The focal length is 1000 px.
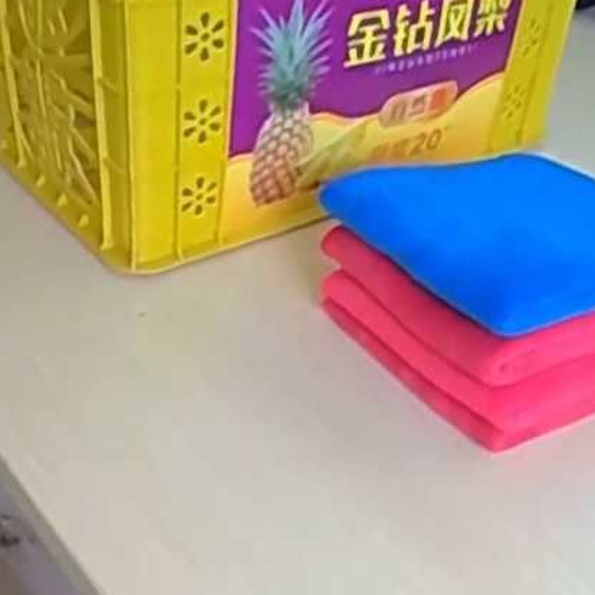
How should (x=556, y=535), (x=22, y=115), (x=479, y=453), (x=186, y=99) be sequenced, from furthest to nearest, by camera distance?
(x=22, y=115) > (x=186, y=99) > (x=479, y=453) > (x=556, y=535)

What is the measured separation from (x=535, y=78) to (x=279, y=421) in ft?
1.527

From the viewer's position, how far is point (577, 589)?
1.665 feet

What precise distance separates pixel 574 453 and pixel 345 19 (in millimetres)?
348

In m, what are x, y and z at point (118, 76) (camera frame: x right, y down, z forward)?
(-0.117, -0.144, 0.645)

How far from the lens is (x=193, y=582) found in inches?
21.23

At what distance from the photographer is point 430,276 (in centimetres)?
56.9

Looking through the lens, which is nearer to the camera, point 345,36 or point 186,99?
point 186,99

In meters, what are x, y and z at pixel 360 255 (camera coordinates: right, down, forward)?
(0.040, -0.028, 0.652)

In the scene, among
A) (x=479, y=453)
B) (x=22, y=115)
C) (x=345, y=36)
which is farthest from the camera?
(x=22, y=115)

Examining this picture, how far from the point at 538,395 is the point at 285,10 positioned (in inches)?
12.33

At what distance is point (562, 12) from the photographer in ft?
3.003

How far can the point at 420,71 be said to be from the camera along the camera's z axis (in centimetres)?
80.9

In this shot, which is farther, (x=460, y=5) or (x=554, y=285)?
(x=460, y=5)

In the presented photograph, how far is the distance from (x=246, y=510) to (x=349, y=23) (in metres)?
0.363

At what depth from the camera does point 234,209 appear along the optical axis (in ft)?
2.458

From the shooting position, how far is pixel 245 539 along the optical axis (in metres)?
0.559

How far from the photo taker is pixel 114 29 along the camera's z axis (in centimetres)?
62.8

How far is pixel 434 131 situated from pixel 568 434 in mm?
345

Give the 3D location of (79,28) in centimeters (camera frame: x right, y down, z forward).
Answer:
(-14.5, -17.9, 65.8)

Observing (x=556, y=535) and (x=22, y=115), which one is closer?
(x=556, y=535)

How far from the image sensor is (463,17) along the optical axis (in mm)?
814

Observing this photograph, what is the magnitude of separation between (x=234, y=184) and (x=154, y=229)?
0.070 meters
